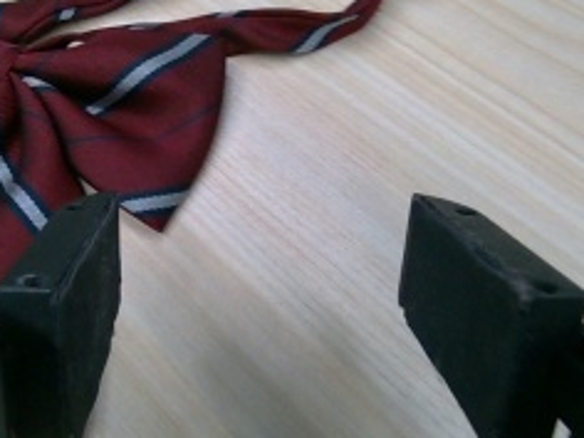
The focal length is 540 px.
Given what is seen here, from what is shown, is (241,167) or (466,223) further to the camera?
(241,167)

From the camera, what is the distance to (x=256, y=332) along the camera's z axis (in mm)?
129

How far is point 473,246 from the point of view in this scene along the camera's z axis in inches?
3.19

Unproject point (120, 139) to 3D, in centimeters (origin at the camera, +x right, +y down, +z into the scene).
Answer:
(-4.6, -2.1, 13.9)

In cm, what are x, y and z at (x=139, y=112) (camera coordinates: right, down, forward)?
(-4.2, -2.9, 14.3)

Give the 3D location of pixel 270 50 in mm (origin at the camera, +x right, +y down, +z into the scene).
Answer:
(-7, -50, 159)

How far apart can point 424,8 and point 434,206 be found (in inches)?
4.22

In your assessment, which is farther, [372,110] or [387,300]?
[372,110]

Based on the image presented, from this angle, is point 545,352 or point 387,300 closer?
point 545,352

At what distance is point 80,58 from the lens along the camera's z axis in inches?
5.49

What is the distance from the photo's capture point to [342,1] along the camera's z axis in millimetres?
174

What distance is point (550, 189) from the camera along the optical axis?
154mm

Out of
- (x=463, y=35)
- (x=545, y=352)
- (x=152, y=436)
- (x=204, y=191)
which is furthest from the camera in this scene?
(x=463, y=35)

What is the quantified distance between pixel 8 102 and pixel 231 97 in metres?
0.062

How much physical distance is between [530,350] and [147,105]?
109mm

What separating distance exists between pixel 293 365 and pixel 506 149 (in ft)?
0.277

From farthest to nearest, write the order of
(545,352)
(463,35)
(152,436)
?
(463,35)
(152,436)
(545,352)

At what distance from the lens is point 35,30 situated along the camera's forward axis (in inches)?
6.02

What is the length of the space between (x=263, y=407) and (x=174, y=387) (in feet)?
0.067

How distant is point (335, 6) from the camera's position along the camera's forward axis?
0.173 m

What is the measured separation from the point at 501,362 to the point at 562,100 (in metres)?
0.118

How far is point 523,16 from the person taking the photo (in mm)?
180

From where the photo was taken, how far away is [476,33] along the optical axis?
17.4 centimetres
